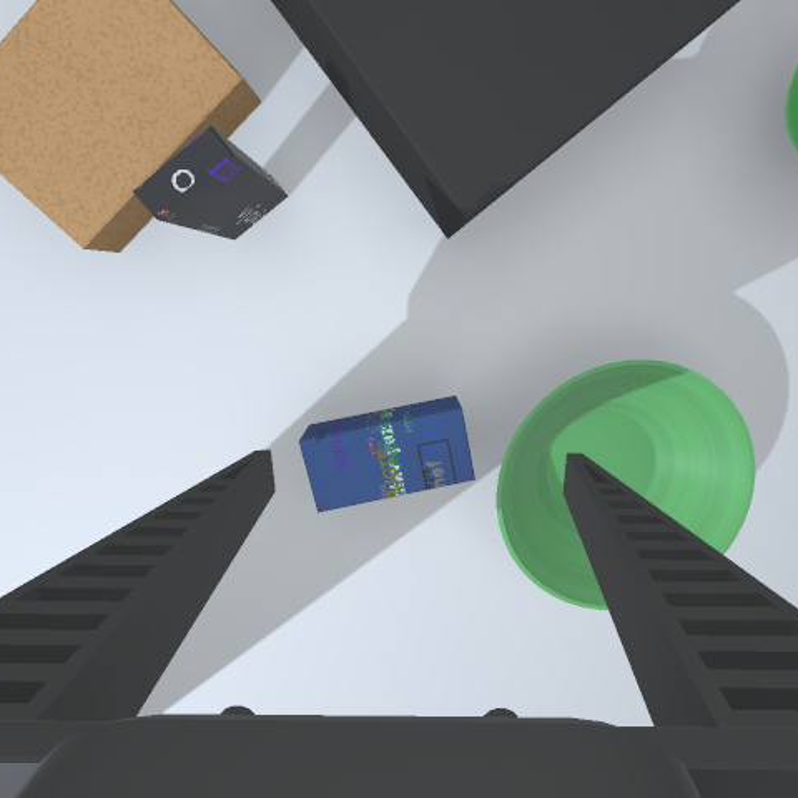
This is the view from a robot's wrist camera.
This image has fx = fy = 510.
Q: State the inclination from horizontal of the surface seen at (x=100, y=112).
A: About 0 degrees.
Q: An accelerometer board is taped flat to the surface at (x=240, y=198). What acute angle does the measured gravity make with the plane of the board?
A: About 0 degrees.
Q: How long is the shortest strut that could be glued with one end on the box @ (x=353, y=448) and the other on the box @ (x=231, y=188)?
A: About 8 centimetres.
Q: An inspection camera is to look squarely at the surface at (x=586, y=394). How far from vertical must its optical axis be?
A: About 47 degrees.
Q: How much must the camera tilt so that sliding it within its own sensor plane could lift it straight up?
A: About 77 degrees.
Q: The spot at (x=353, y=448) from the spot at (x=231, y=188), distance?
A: About 10 centimetres.
